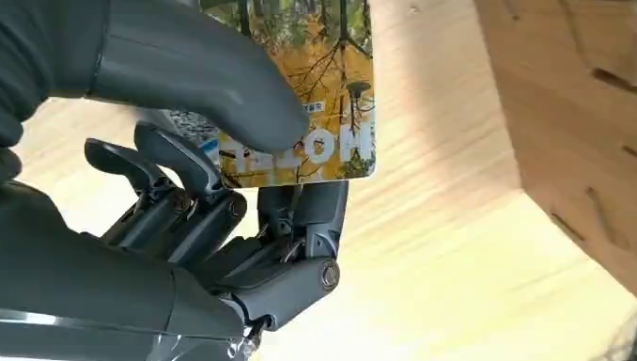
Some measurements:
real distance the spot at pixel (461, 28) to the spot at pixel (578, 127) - 6.9 cm
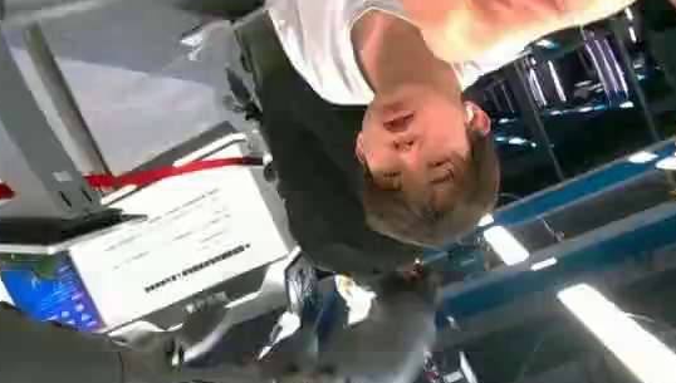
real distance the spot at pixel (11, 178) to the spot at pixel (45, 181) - 9.2 cm
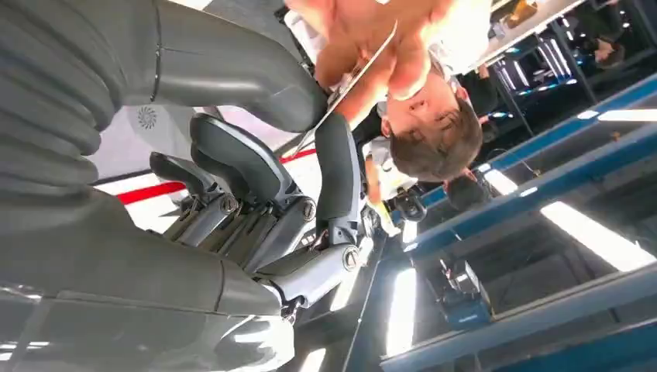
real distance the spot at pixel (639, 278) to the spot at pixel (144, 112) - 276.0 cm
